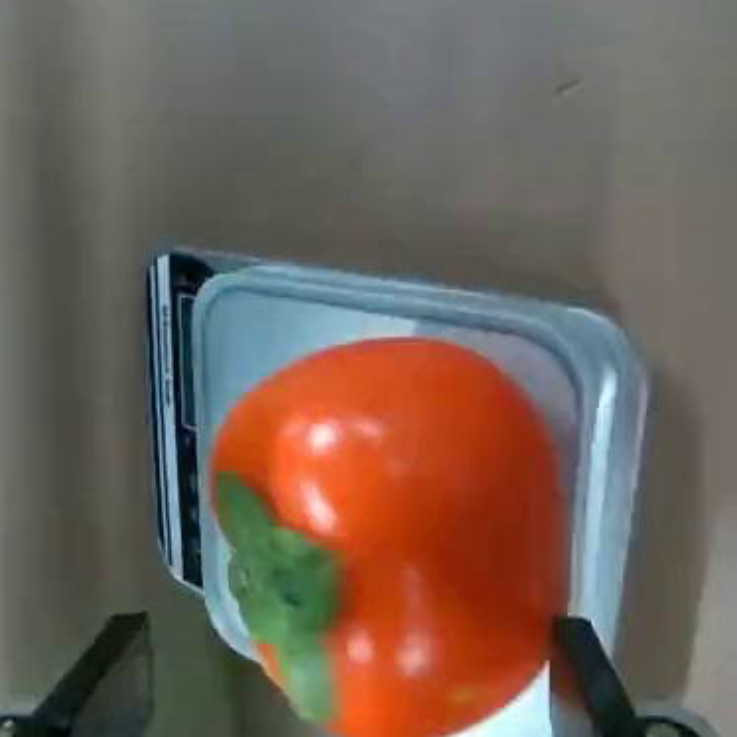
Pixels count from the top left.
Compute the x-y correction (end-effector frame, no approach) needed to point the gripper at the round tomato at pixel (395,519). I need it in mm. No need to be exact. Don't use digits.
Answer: right by eight millimetres / up by twenty-four millimetres
